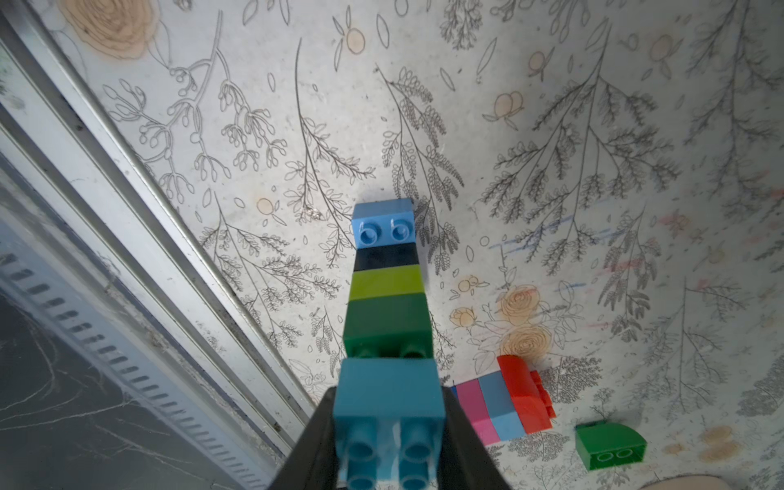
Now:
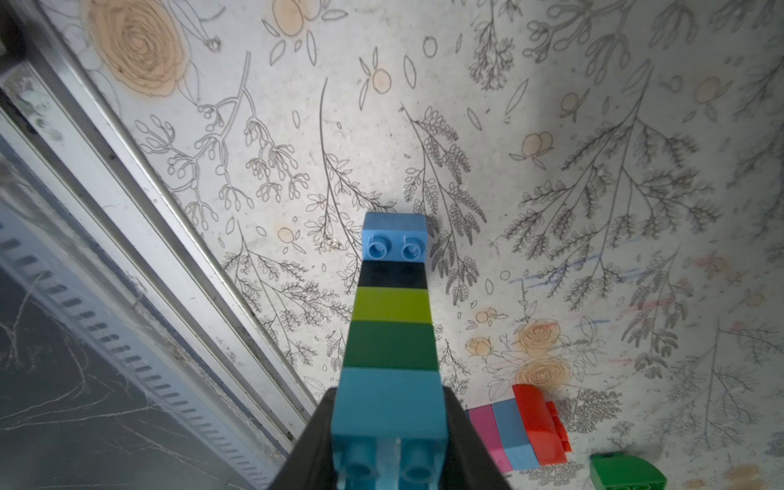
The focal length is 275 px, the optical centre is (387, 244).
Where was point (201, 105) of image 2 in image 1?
[173, 68]
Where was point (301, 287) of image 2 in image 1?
[283, 262]
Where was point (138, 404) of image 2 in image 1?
[113, 400]
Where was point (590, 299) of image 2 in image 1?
[566, 262]
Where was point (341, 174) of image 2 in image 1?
[318, 139]
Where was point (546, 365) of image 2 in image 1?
[528, 334]
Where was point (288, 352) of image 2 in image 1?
[272, 333]
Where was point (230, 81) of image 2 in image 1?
[203, 42]
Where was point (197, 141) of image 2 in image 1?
[170, 107]
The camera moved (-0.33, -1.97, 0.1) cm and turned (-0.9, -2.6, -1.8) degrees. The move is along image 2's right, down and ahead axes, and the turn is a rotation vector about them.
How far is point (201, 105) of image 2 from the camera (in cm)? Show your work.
Match in image 1: (173, 68)
Lens distortion: small, but non-square pixels can throw off triangulation
Depth by eye ≈ 12.5 cm
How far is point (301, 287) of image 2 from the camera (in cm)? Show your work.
Match in image 1: (283, 262)
Lens distortion: small
With the camera's turn undone = (283, 262) rotated by (0.9, 2.6, 1.8) degrees = (297, 254)
Parallax in y = 254 - 287 = -33 px
Pixels from centre = 254 - 244 = 10 px
Depth = (focal length * move down - pixels from centre * move ahead) / parallax = (275 * (-1.97) - 10 * 0.1) / (-33) = (-541.75 - 1) / (-33) = -542.75 / (-33) = 16.4 cm
